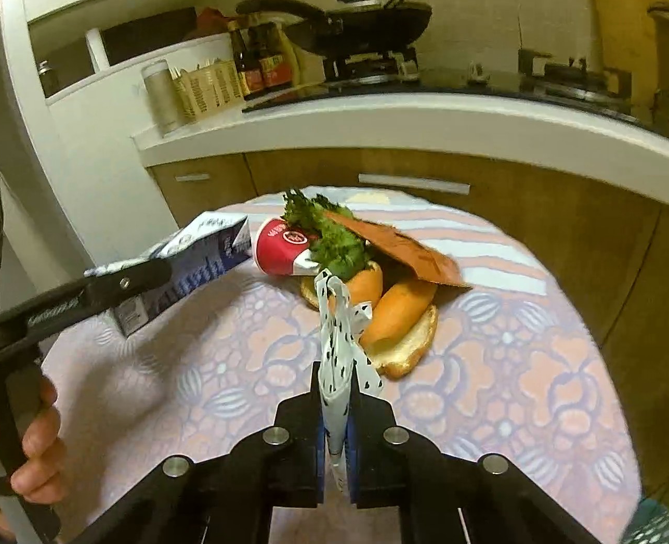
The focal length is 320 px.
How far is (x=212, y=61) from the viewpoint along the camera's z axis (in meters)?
0.739

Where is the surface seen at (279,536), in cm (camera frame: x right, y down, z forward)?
(-3.0, 14.1, 12.6)

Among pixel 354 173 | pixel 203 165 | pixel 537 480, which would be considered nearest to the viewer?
pixel 537 480

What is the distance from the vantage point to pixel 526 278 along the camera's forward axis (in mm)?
226

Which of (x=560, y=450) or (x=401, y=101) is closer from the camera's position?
(x=560, y=450)

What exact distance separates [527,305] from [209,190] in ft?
2.026

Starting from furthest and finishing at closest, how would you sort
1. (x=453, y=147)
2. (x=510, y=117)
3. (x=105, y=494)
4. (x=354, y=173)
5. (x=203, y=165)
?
(x=203, y=165) > (x=354, y=173) > (x=453, y=147) > (x=510, y=117) > (x=105, y=494)

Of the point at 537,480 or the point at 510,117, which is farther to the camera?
the point at 510,117

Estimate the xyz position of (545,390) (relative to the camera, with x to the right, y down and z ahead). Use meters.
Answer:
(0.132, 0.071, 0.158)

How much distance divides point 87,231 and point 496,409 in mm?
860

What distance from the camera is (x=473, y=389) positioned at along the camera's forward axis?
170 mm

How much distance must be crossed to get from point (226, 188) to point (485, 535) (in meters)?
0.639

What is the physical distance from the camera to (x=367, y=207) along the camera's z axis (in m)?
0.353

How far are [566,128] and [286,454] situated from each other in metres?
0.327

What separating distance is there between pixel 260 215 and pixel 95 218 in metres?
0.557

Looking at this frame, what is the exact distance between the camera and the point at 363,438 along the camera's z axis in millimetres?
78

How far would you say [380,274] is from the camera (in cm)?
21.1

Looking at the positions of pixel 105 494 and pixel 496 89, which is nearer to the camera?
pixel 105 494

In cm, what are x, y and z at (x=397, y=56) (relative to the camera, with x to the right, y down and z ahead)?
(12.9, -45.1, 55.0)

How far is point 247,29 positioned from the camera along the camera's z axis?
2.469 feet

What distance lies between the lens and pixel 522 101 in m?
0.281

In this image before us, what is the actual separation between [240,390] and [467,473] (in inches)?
7.05

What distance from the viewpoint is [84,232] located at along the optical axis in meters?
0.609
